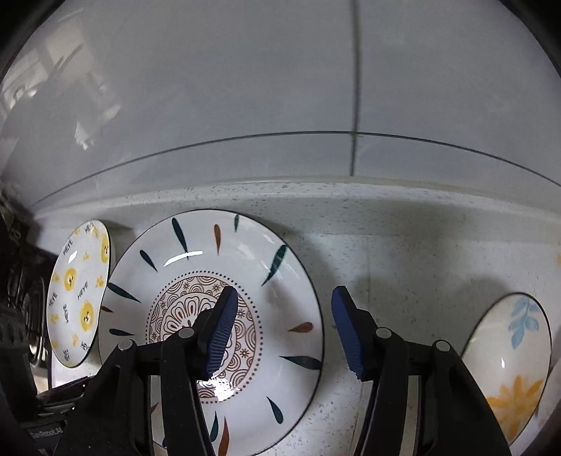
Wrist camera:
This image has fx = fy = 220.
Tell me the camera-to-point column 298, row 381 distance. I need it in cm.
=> about 12.1 cm
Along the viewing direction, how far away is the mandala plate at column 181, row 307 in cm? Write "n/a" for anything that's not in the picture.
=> about 17.0 cm
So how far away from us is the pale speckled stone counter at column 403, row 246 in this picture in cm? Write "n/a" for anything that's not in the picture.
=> about 16.2 cm
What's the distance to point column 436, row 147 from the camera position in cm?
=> about 11.3 cm
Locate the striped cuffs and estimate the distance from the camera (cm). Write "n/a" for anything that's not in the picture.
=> n/a
